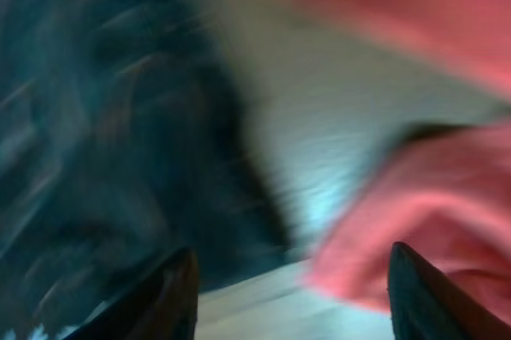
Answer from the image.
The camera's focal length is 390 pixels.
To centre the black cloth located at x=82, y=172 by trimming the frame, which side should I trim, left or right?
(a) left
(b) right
(b) right
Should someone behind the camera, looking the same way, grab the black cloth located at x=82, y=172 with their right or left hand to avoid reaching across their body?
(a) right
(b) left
(b) left
